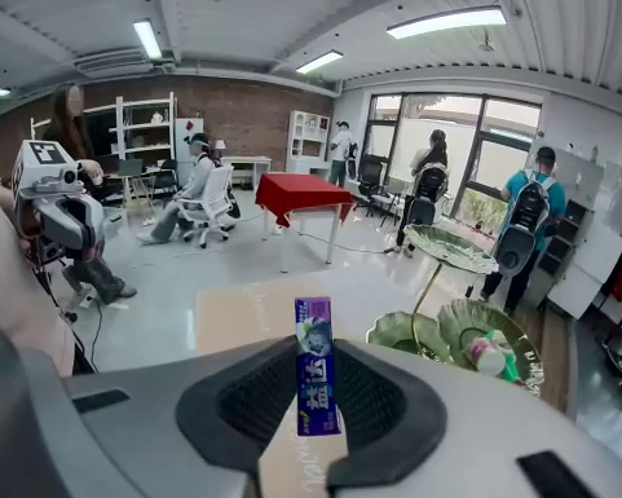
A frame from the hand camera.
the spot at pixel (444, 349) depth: 0.4 m
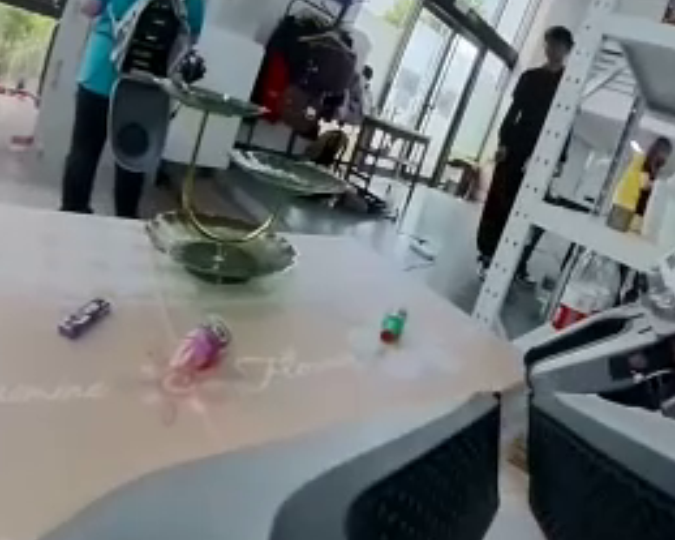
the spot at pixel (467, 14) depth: 4.6 m
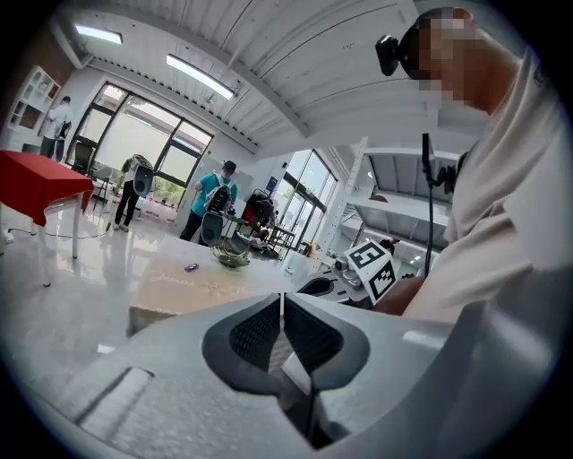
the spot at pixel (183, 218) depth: 2.6 m
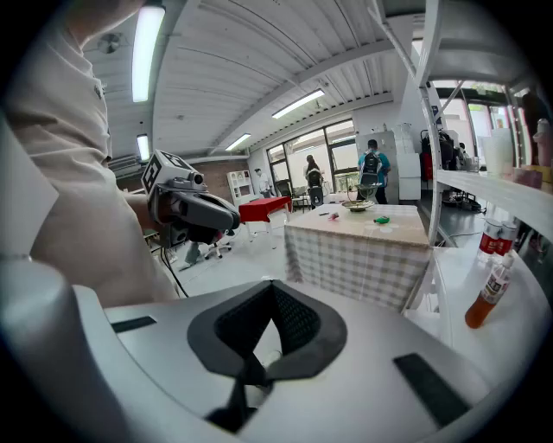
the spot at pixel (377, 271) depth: 0.5 m
